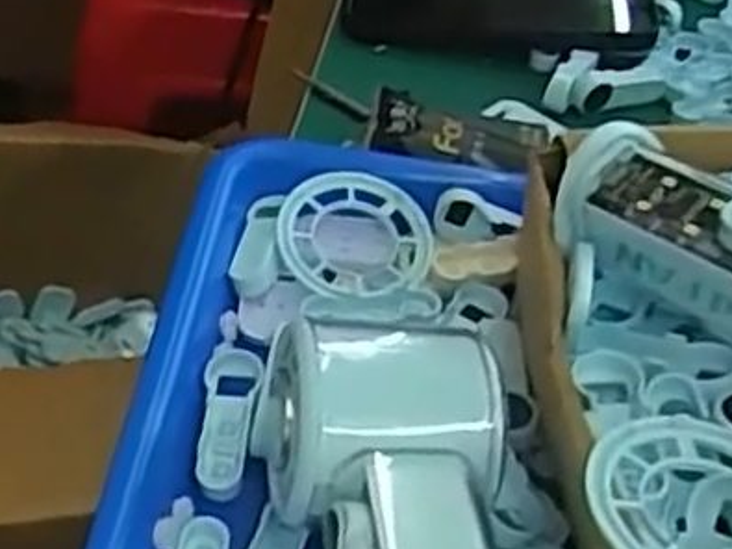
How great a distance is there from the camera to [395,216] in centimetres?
45.7

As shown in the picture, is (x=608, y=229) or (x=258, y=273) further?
(x=258, y=273)

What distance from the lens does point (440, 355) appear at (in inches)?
13.74

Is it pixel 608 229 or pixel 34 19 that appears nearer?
pixel 608 229

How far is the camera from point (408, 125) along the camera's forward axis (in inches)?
18.76

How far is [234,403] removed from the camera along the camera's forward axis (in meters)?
0.39

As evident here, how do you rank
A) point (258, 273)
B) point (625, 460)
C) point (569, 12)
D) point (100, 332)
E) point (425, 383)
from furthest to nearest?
1. point (100, 332)
2. point (569, 12)
3. point (258, 273)
4. point (425, 383)
5. point (625, 460)

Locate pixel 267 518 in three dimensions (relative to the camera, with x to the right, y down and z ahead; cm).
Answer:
(-3.0, 7.2, 35.8)

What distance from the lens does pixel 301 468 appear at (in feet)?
1.10

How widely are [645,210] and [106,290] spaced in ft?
2.10

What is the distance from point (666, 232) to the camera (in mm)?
338

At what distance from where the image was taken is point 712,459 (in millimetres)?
313

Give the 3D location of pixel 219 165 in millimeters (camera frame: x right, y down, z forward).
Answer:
(-55, -41, 442)

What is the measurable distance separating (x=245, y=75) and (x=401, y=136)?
502 mm

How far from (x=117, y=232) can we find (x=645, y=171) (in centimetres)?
59.2

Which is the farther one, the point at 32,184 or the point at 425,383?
the point at 32,184

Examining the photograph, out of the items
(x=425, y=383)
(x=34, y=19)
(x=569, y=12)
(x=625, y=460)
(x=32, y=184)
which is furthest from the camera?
(x=34, y=19)

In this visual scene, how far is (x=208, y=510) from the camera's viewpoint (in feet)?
1.18

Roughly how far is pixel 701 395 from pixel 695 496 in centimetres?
3.3

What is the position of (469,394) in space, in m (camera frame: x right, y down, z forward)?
(0.029, 0.033, 0.345)

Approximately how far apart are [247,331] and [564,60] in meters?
0.22

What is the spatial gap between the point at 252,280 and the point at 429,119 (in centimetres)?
10.4

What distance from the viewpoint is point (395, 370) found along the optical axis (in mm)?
340
